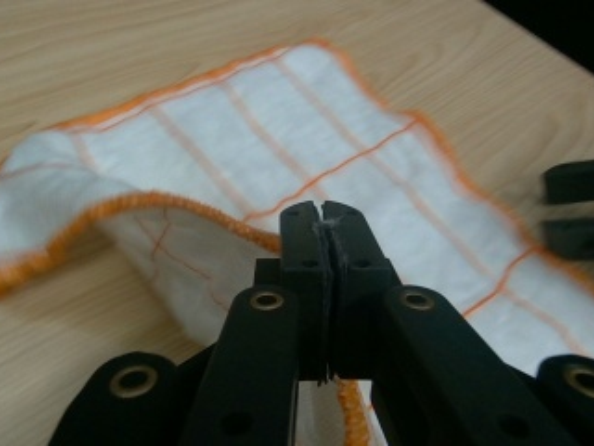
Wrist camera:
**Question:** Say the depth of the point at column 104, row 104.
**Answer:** About 8.3 inches

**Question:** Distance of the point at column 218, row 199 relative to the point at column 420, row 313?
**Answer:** About 5.5 inches

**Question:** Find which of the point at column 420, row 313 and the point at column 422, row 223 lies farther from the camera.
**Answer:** The point at column 422, row 223

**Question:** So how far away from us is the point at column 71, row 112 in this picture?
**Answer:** About 8.0 inches

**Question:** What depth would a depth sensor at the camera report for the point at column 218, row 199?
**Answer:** About 7.6 inches

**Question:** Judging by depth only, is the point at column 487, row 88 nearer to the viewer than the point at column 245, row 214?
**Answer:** Nope

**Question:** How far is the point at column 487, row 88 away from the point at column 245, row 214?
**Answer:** About 8.6 inches

